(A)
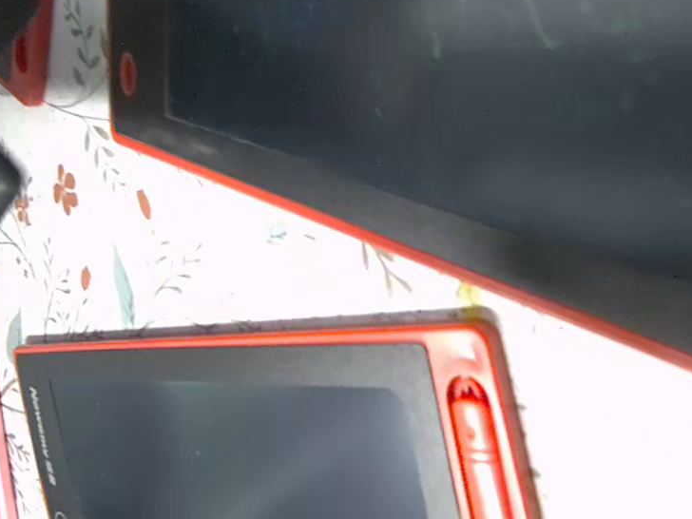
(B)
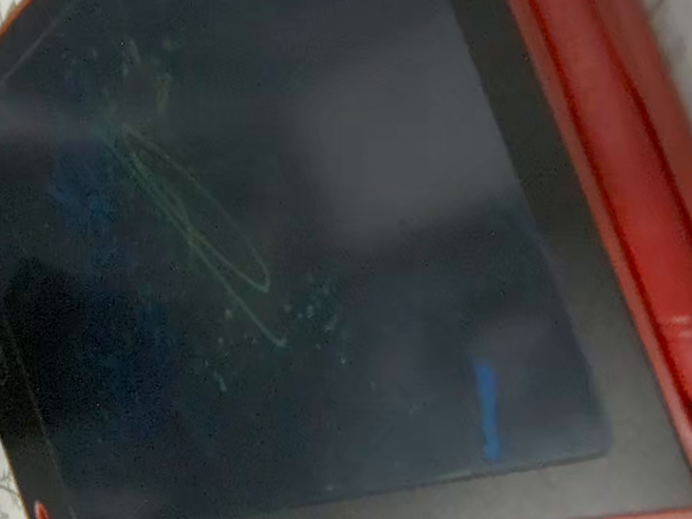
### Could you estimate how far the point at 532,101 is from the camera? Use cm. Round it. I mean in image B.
9

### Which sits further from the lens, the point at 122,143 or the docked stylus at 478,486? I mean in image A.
point at 122,143

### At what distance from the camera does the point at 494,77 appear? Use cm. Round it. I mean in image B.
9

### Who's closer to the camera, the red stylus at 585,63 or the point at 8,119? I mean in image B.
red stylus at 585,63

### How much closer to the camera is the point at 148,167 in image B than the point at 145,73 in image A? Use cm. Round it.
3

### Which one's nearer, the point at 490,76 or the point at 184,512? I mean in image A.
point at 490,76

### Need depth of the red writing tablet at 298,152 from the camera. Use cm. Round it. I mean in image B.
12

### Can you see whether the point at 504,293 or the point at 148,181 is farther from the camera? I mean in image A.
point at 148,181

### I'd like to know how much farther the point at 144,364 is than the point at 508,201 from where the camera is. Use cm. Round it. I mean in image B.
7

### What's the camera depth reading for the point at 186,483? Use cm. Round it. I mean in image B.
17

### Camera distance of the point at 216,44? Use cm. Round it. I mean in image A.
16

